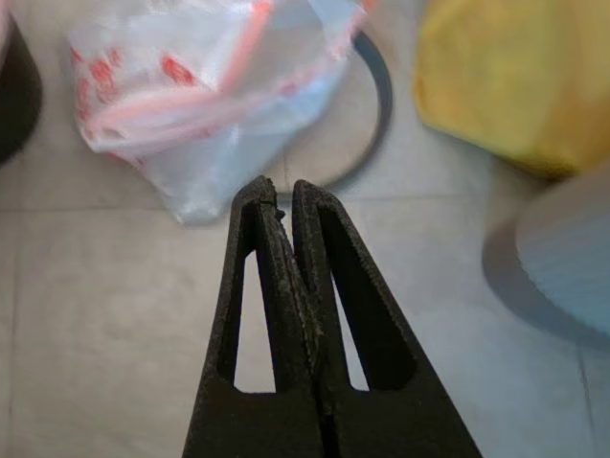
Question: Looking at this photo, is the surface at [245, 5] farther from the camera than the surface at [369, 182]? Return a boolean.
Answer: false

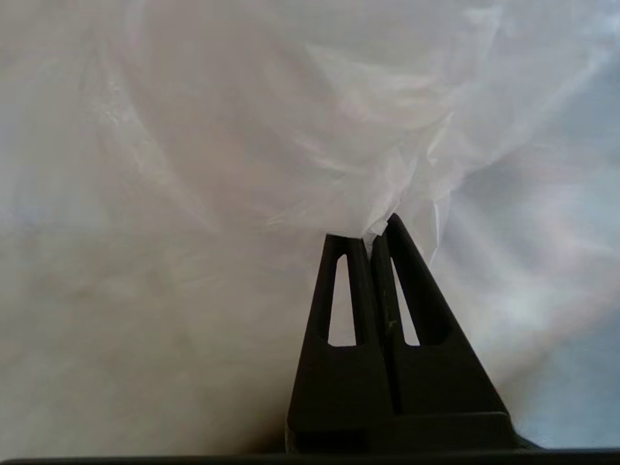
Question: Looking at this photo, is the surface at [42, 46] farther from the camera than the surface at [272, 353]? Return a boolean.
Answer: false

